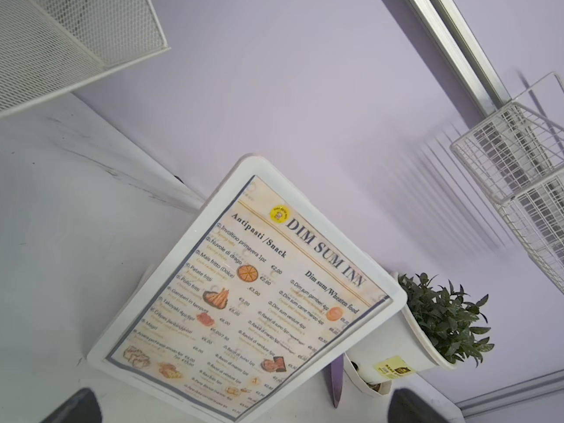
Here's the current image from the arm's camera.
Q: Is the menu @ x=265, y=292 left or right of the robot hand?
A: right
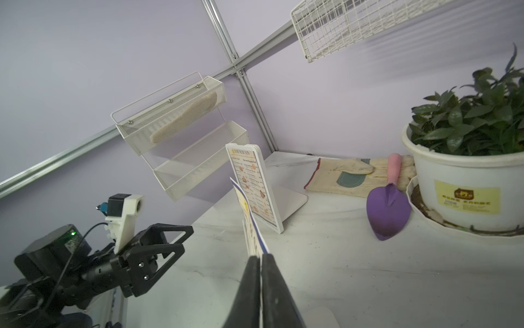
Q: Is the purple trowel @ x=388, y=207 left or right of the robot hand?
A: right
